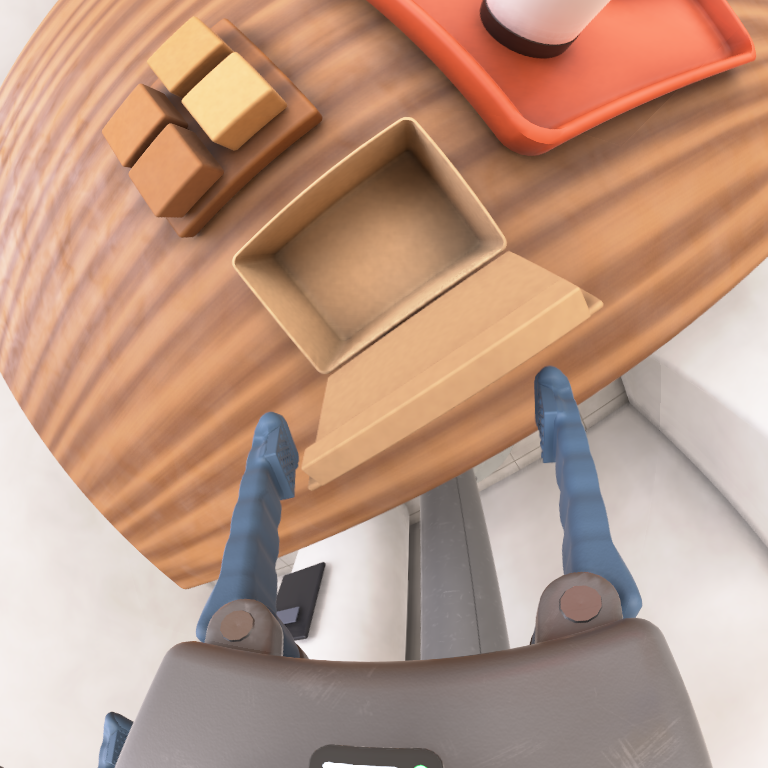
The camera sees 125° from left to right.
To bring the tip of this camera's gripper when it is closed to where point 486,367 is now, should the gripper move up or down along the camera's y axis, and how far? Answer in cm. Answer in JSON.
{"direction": "up", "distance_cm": 2.2}

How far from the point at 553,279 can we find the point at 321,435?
0.118 metres

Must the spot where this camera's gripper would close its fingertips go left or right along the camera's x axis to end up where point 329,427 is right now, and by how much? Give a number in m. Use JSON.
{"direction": "left", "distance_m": 0.038}

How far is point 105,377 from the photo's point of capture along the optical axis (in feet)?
0.986

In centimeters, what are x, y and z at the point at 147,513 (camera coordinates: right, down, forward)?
(-31.8, 17.4, 37.8)

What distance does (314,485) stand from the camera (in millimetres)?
130

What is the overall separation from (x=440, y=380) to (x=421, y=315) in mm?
80

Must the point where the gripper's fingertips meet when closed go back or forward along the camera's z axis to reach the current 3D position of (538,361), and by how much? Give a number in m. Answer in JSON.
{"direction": "forward", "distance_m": 0.088}

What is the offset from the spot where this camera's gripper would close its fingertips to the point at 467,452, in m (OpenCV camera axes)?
(0.060, 0.043, 0.125)

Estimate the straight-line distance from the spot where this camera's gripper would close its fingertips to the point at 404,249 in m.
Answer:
0.127

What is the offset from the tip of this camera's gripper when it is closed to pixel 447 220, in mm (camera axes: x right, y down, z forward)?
(31, -131, 51)

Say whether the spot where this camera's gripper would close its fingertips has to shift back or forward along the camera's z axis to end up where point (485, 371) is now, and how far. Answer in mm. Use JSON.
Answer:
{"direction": "back", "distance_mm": 69}

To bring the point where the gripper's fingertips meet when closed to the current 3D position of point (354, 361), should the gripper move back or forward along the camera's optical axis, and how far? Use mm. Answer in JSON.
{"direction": "forward", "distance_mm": 20}

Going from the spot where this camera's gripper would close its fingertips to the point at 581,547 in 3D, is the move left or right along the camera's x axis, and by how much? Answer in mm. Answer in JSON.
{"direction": "right", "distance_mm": 35}

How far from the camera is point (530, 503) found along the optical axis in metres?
1.077

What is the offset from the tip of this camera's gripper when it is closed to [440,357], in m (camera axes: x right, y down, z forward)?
(0.009, -0.027, -0.039)

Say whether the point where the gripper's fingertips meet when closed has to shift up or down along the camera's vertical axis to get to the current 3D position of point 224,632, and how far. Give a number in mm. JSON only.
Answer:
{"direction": "down", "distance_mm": 41}

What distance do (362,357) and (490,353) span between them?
99 mm

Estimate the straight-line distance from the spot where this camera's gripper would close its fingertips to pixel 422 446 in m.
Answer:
0.132

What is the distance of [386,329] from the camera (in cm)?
19.2
